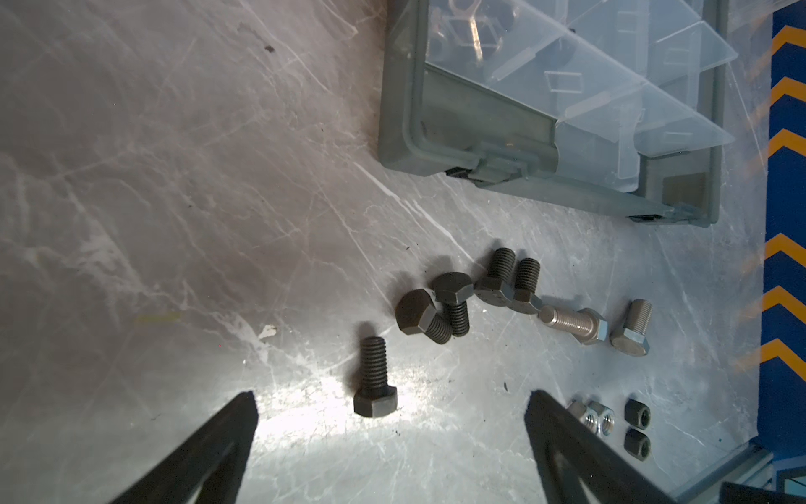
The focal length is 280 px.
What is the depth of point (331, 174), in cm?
14.8
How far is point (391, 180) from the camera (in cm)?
16.2
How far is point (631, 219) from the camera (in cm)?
27.0
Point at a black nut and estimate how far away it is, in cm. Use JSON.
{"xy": [636, 442], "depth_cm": 26.7}
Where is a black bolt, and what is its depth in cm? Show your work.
Pixel: (451, 286)
Edges: (448, 273), (468, 332)
Span in pixels = sqrt((468 - 448)^2 + (332 - 273)^2) = 62 px
Physical span ≈ 3.6 cm
Distance = focal length * physical span / span in pixels = 280 * 3.6 / 62 = 16.3 cm
